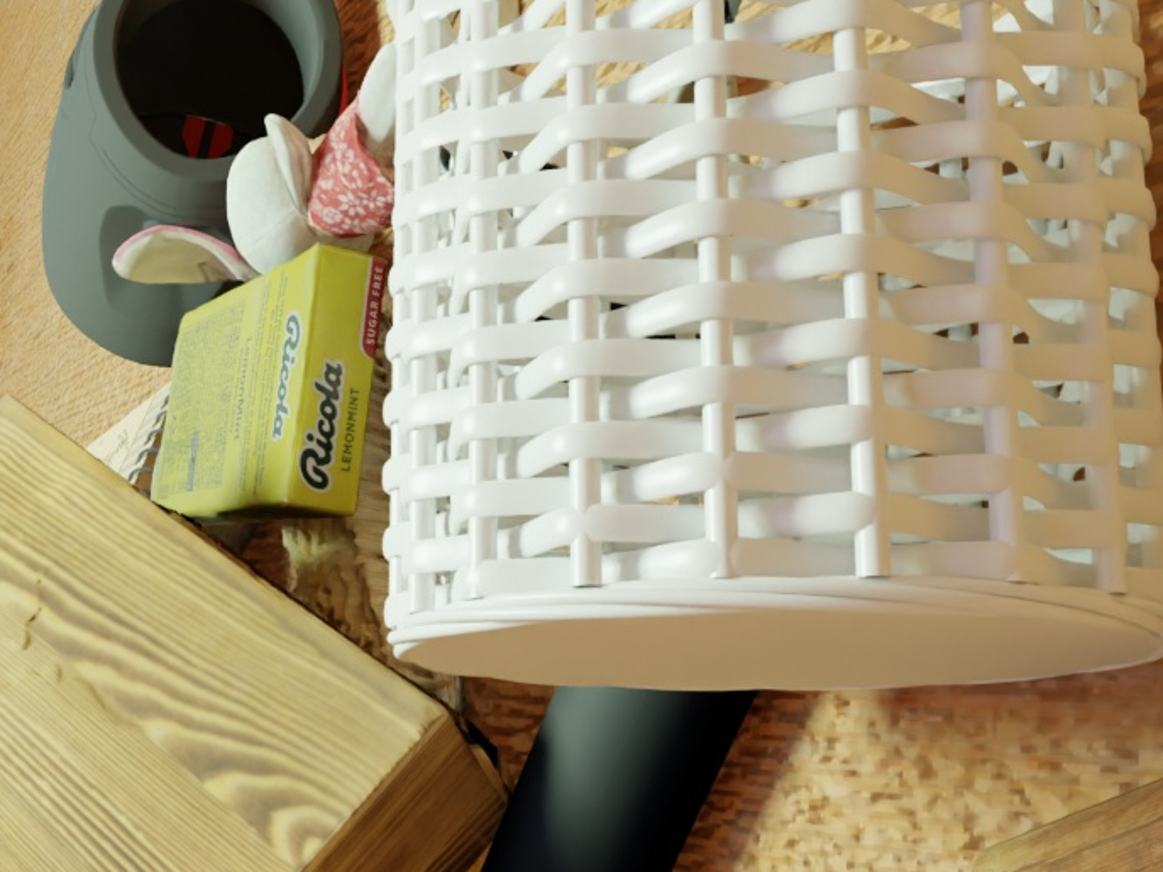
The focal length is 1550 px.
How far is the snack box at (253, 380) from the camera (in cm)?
76.9
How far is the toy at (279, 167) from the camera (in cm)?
77.4
